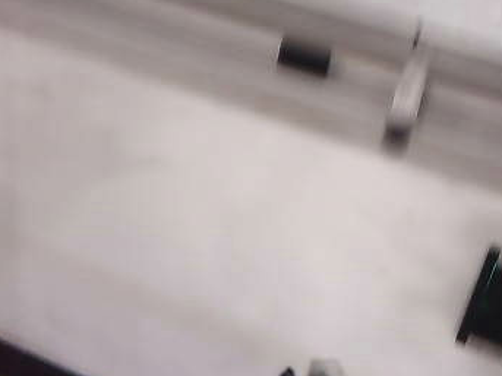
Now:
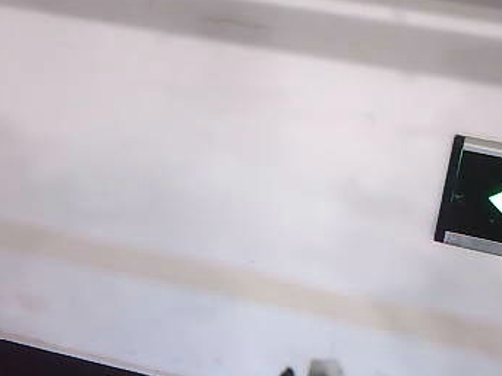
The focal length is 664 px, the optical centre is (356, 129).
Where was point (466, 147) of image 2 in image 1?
[501, 257]
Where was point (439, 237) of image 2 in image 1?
[462, 339]
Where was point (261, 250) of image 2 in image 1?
[283, 317]
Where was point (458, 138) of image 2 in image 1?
[495, 248]
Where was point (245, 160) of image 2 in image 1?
[281, 231]
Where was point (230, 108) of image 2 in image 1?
[274, 182]
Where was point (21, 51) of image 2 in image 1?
[85, 96]
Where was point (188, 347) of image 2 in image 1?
out of view
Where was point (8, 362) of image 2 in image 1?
[28, 371]
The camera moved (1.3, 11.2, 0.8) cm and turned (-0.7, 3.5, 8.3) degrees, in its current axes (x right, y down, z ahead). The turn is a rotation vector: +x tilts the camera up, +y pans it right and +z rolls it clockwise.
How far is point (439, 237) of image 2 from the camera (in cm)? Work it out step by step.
In image 1: (462, 339)
Lens distortion: small
With the camera's turn undone = (462, 339) rotated by (0.7, -3.5, -8.3) degrees = (449, 314)
Disparity in y = 314 - 237 = 77 px
Pixels from centre = 314 - 129 = 185 px
Depth = (focal length * move down - pixels from centre * move ahead) / disparity = (664 * 11.2 - 185 * 0.8) / 77 = (7436.8 - 148) / 77 = 7288.8 / 77 = 94.7 cm
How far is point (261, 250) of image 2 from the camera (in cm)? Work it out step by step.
In image 1: (283, 317)
Lens distortion: small
With the camera's turn undone = (283, 317) rotated by (0.7, -3.5, -8.3) degrees = (270, 321)
Disparity in y = 321 - 250 = 71 px
Pixels from centre = 321 - 129 = 192 px
Depth = (focal length * move down - pixels from centre * move ahead) / disparity = (664 * 11.2 - 192 * 0.8) / 71 = (7436.8 - 153.6) / 71 = 7283.2 / 71 = 102.6 cm
